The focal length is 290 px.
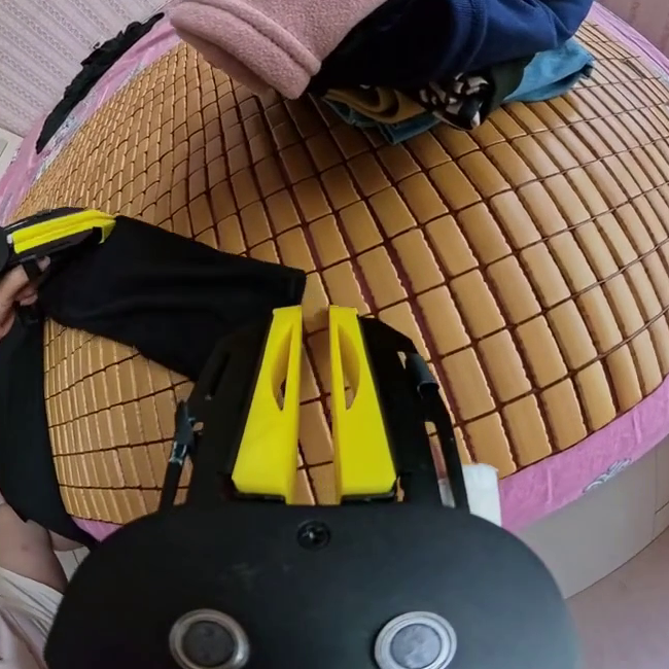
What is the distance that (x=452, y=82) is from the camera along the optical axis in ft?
0.369

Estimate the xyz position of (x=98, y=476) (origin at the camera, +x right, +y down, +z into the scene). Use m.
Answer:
(-0.277, 0.178, 0.252)

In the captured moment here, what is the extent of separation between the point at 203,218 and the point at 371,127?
0.188 metres

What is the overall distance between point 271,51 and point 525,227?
0.196m

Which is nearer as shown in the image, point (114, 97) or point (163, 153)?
point (163, 153)

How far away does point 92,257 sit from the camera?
29.0 cm

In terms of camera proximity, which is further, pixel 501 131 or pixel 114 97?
pixel 114 97

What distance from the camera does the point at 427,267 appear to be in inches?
7.62

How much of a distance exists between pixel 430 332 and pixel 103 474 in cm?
37.7

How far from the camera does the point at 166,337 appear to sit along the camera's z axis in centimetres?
24.0

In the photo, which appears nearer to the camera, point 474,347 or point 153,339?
point 474,347

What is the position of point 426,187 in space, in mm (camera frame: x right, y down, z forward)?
(74, -112, 201)

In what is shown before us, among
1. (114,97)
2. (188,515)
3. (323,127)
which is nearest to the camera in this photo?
(188,515)

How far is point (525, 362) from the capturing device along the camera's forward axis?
0.168 meters

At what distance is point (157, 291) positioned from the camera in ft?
0.819

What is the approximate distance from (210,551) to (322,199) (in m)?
0.238

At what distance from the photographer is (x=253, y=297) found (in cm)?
22.2

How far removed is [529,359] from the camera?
16.7 cm

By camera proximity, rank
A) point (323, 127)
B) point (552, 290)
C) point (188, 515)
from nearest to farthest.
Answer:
point (188, 515), point (552, 290), point (323, 127)

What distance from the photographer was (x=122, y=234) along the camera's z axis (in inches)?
11.05

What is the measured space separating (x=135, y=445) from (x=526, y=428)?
1.118 feet

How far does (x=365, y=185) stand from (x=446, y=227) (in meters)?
0.075

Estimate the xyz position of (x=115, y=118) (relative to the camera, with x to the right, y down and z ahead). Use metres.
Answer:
(-0.482, -0.469, 0.405)
